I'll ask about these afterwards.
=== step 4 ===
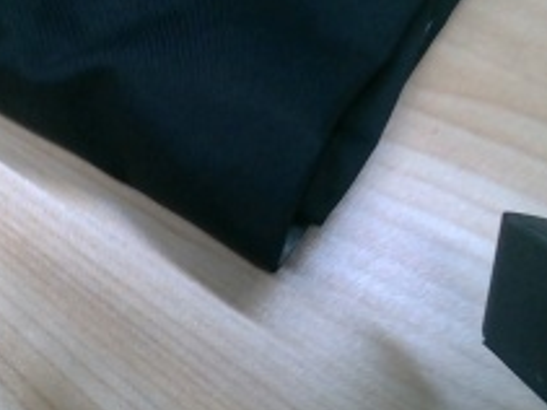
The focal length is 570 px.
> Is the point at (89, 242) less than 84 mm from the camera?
no
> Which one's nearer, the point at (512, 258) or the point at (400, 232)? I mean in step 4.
Looks like the point at (512, 258).
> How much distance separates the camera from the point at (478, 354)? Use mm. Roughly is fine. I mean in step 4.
Close to 121 mm.
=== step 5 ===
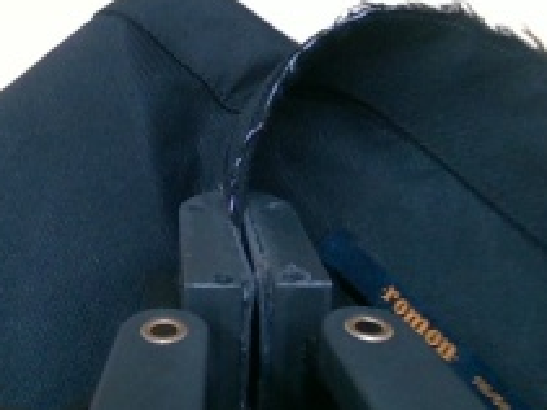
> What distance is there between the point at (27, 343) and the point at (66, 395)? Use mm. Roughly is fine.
That's roughly 15 mm.
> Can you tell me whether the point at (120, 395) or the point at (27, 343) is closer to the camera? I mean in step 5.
The point at (120, 395).
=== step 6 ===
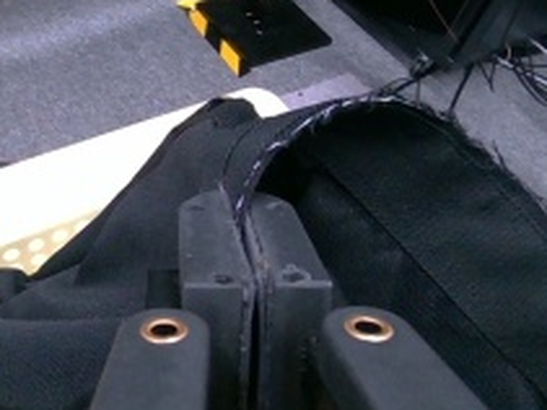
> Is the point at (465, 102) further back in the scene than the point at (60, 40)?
yes
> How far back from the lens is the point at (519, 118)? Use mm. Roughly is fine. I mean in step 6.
The depth is 1724 mm.
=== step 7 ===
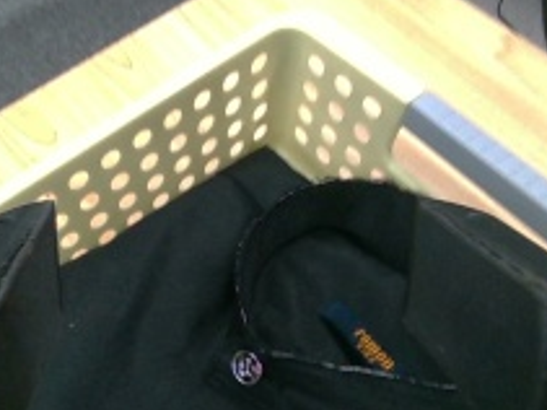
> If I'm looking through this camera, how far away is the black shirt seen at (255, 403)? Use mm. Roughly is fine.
Around 185 mm.
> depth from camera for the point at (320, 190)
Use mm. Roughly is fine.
238 mm from the camera.
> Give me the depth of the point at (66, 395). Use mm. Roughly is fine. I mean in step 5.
98 mm, roughly.
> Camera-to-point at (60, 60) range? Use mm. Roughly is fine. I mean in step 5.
Depth: 128 mm.
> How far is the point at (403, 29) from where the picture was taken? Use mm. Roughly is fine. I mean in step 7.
That's 346 mm.
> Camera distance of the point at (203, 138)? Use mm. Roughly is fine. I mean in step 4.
I'd say 109 mm.
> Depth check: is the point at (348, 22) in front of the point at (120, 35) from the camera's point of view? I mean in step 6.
no
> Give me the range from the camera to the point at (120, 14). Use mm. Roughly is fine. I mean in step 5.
It's about 134 mm away.
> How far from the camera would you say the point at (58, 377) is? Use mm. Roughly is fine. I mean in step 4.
Estimated at 105 mm.
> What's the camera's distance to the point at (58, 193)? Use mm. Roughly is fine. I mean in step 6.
Around 417 mm.
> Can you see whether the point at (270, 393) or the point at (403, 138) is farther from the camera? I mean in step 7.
That would be the point at (403, 138).
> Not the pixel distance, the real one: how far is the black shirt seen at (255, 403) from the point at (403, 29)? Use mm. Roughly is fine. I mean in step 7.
Around 246 mm, point to point.
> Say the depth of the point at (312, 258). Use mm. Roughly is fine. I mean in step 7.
253 mm or so.
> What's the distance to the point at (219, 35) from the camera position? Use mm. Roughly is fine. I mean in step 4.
About 121 mm from the camera.
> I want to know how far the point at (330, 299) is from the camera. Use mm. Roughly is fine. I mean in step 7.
Somewhere near 244 mm.
